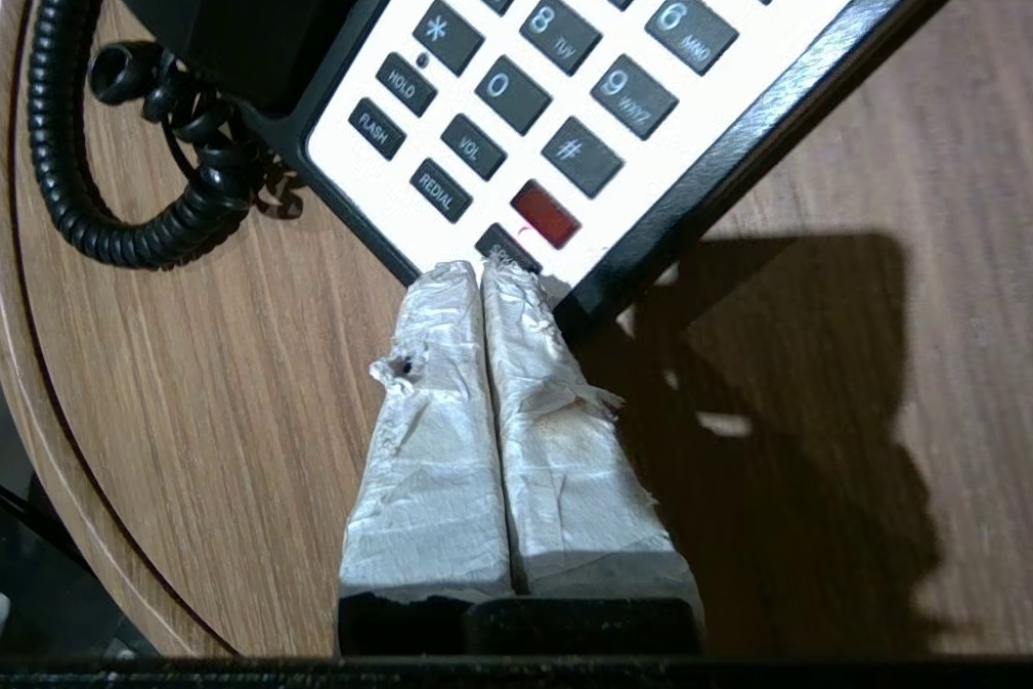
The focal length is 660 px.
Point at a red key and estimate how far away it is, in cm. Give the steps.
Location: (548, 213)
Opposite edges: (520, 191), (570, 239)
Apparent span = √((570 - 520)² + (239 - 191)²) = 69 px
Real span ≈ 1.5 cm
Distance = focal length × real span / apparent span = 660 × 1.5 / 69 = 14.3 cm
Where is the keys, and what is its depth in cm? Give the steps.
Location: (524, 104)
Opposite edges: (488, 73), (537, 117)
Apparent span = √((537 - 488)² + (117 - 73)²) = 66 px
Real span ≈ 1.4 cm
Distance = focal length × real span / apparent span = 660 × 1.4 / 66 = 14.0 cm
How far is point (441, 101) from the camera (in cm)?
14.8
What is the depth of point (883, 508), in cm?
15.2
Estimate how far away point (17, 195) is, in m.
0.263
